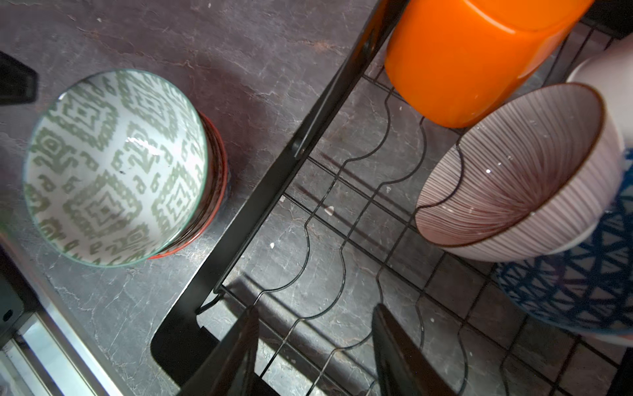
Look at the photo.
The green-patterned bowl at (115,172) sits 19.3 centimeters from the gripper's fingertips.
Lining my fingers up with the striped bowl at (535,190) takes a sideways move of 15.3 centimeters right.
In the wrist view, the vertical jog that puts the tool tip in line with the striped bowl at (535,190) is 2.1 centimeters up.
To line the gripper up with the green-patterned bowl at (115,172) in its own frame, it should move 16.1 centimeters left and 2.2 centimeters up.
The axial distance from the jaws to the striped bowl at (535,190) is 7.7 centimeters.
